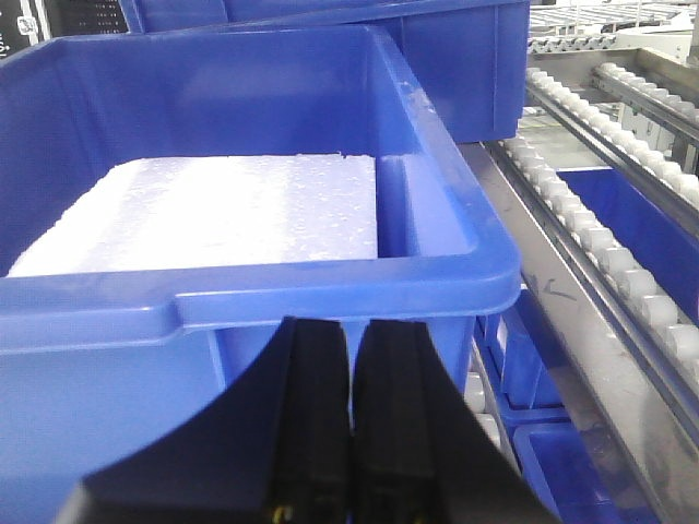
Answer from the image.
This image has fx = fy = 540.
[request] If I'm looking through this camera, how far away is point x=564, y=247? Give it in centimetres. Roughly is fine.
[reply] 53 centimetres.
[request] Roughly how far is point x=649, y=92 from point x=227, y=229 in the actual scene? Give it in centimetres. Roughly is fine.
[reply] About 82 centimetres, straight-line.
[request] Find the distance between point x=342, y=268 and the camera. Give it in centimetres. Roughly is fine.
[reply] 17 centimetres.
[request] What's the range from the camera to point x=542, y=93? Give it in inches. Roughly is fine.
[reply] That's 37 inches.
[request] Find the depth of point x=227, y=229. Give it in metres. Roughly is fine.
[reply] Somewhere near 0.39 metres.
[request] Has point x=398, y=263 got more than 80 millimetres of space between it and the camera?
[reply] Yes
